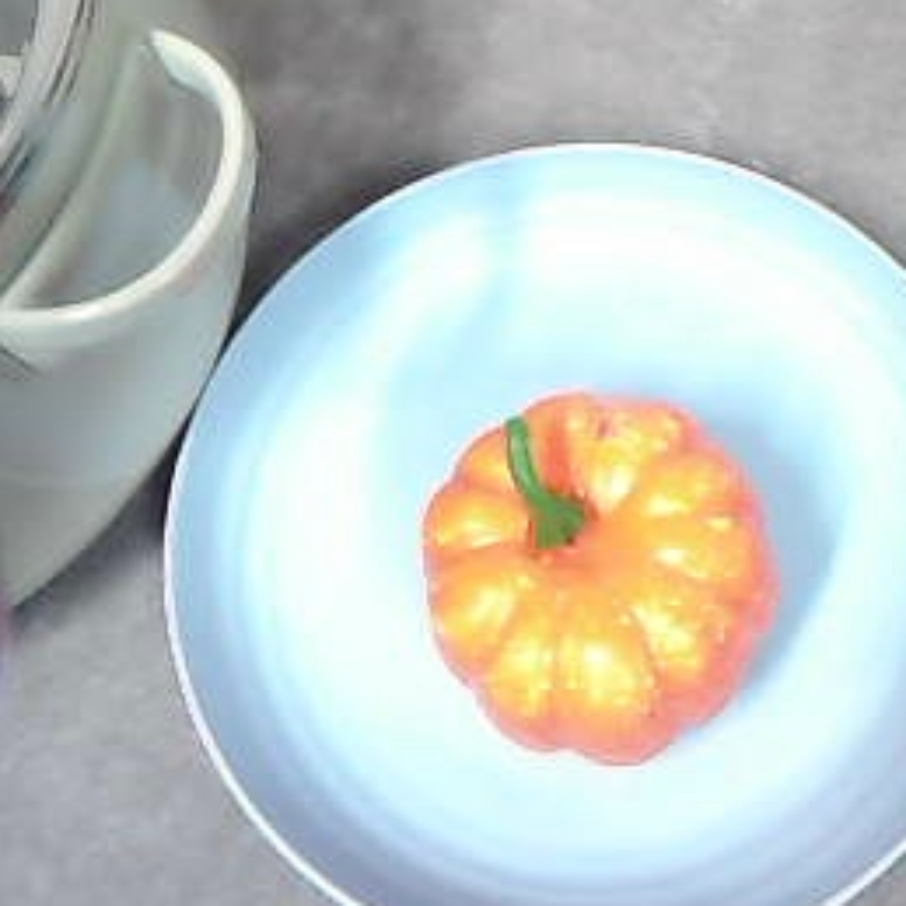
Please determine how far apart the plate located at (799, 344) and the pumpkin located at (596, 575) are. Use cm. 10.1cm
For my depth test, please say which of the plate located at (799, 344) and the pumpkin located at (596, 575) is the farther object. the plate
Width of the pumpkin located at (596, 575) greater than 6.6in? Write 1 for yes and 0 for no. 0
